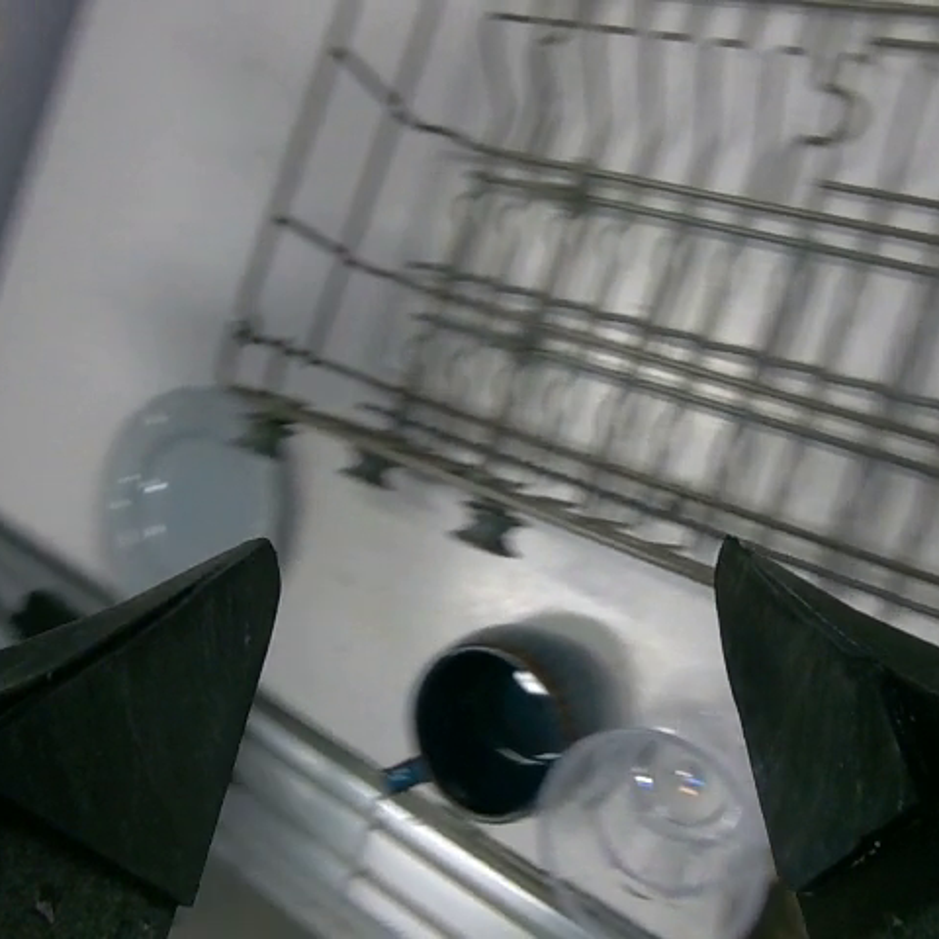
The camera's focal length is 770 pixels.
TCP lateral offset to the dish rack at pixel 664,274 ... 8cm to the right
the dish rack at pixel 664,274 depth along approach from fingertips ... 24cm
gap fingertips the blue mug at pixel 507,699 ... 26cm
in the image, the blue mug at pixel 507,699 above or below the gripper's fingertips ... below
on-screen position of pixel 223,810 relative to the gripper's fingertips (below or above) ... below
